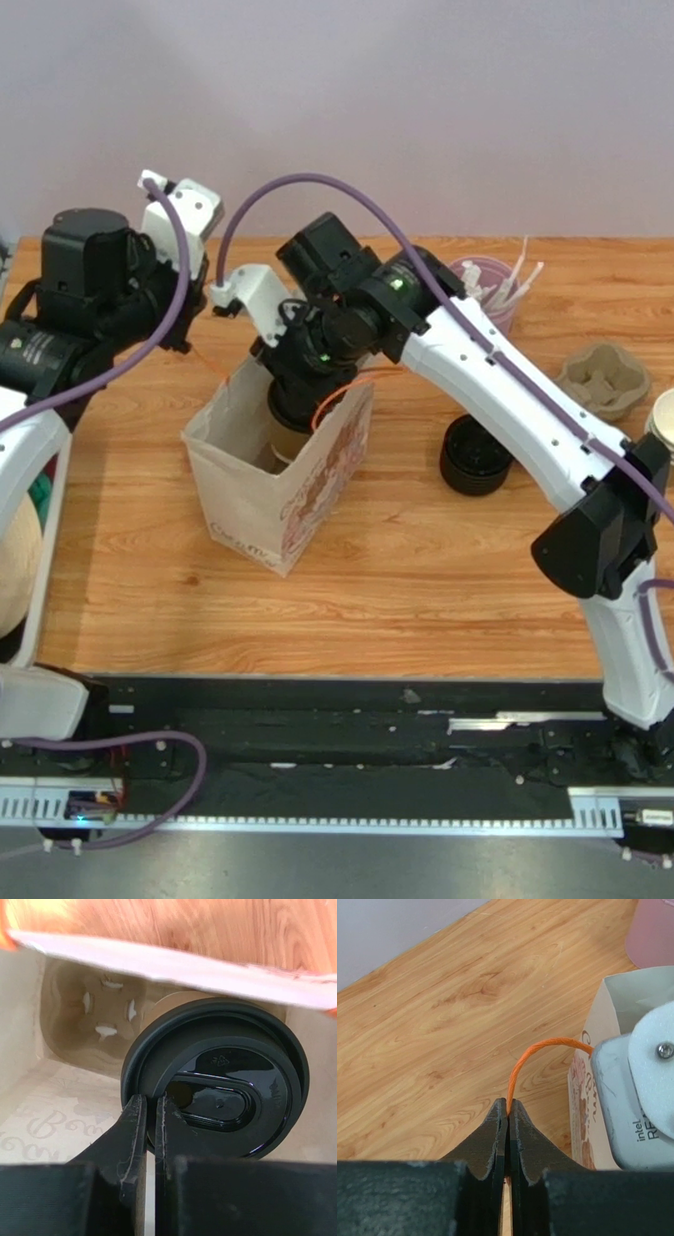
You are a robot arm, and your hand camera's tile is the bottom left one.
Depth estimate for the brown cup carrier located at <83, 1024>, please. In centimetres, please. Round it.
~36 cm.

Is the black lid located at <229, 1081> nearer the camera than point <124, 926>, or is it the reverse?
The black lid located at <229, 1081>.

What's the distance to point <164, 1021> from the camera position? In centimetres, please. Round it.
~14 cm.

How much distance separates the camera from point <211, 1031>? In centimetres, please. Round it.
~14 cm.

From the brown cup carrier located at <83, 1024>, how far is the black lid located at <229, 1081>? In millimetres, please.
~250 mm.

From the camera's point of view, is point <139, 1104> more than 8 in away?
No.

